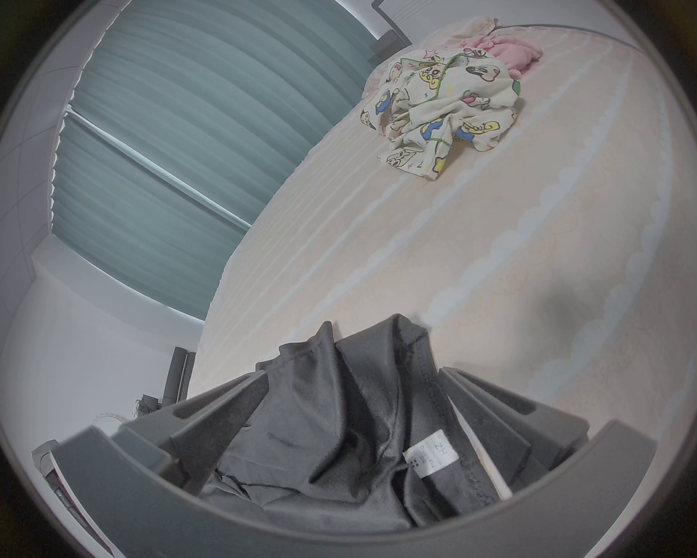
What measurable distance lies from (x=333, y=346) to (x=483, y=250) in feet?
0.46

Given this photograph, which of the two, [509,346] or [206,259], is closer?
[509,346]

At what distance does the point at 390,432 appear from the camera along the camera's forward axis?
0.10m

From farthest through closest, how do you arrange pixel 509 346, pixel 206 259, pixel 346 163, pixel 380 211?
1. pixel 206 259
2. pixel 346 163
3. pixel 380 211
4. pixel 509 346

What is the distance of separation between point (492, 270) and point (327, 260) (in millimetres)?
193

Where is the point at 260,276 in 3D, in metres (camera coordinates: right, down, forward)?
(-0.222, -0.007, 0.450)

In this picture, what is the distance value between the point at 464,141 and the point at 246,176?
1.55m

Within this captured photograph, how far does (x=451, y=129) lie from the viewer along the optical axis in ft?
0.46

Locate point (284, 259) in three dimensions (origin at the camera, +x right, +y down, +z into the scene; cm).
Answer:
(-13.0, -4.0, 37.5)

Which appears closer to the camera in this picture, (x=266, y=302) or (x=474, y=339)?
(x=474, y=339)

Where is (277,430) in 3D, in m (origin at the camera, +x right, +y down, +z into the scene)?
(-0.074, 0.158, 0.157)

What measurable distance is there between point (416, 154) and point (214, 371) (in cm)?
68.1

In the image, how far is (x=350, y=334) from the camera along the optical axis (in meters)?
0.17

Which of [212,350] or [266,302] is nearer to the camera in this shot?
[266,302]

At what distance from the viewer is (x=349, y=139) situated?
1.610 feet

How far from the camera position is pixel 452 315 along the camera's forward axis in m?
0.11

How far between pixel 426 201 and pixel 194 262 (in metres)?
2.15

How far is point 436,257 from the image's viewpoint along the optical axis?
140 millimetres

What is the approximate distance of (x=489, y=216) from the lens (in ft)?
0.39

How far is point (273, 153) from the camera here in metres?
1.19

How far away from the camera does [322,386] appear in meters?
0.14

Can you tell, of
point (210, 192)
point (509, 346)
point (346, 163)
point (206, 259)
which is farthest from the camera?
point (206, 259)

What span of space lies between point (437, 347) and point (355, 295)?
0.10 metres
